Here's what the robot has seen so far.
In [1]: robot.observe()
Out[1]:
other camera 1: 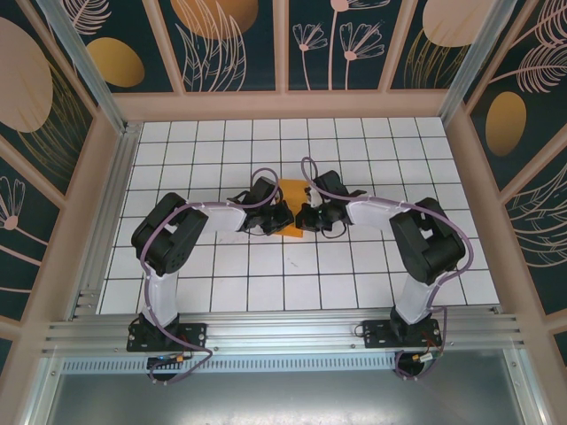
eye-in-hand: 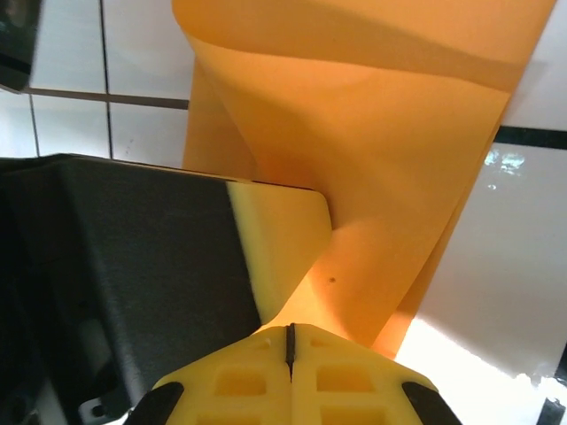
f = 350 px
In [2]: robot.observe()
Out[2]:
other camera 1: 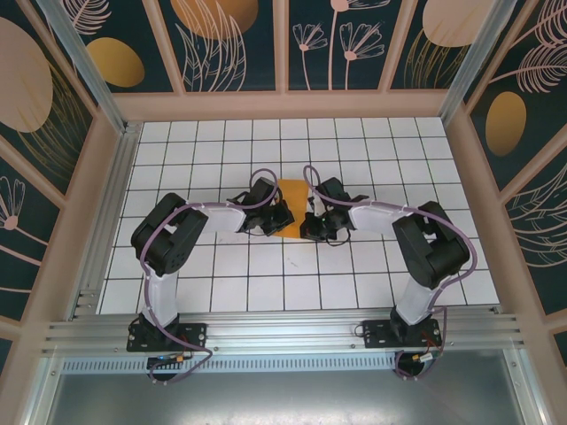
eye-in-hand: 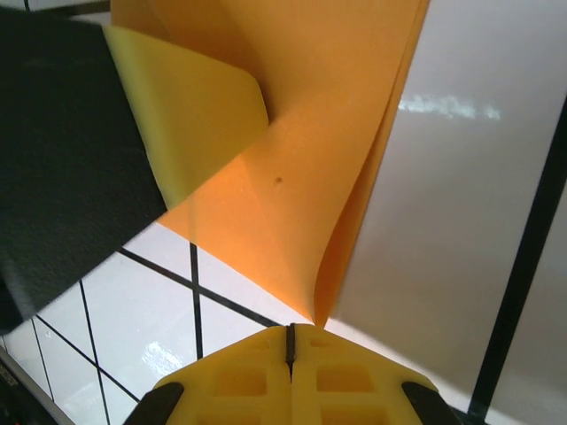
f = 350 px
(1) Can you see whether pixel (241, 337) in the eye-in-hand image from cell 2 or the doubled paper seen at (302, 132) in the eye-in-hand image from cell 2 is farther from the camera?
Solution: Pixel (241, 337) in the eye-in-hand image from cell 2.
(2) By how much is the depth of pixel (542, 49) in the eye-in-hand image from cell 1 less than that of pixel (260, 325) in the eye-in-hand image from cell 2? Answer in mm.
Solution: 50 mm.
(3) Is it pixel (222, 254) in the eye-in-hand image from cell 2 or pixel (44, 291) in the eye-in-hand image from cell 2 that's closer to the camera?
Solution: Pixel (44, 291) in the eye-in-hand image from cell 2.
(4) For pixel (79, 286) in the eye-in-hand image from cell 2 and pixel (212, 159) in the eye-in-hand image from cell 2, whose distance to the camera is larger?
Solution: Pixel (79, 286) in the eye-in-hand image from cell 2.
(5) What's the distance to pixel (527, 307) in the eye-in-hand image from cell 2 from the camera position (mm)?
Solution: 73 mm.
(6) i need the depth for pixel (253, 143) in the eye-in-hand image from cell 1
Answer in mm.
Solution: 125 mm.
